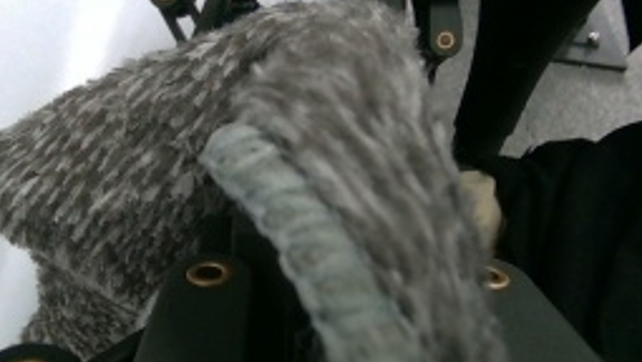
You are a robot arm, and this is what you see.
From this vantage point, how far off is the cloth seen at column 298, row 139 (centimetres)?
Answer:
roughly 6.9 centimetres
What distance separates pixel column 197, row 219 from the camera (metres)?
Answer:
roughly 0.105 metres
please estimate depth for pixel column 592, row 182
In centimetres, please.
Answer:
roughly 39.7 centimetres
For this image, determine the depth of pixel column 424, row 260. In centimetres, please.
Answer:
roughly 6.6 centimetres
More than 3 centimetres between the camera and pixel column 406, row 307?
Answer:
yes
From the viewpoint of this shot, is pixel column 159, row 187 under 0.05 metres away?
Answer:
no
